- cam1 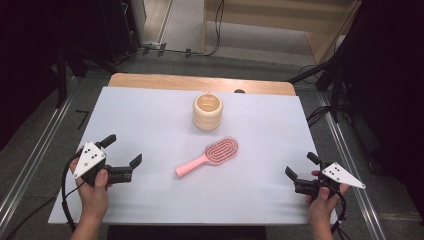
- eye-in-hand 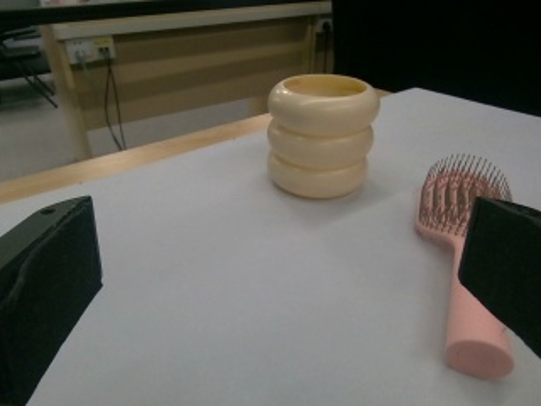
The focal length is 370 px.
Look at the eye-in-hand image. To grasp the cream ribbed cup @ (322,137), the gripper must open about 0.10 meters.
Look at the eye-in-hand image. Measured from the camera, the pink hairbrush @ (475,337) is 0.19 meters away.
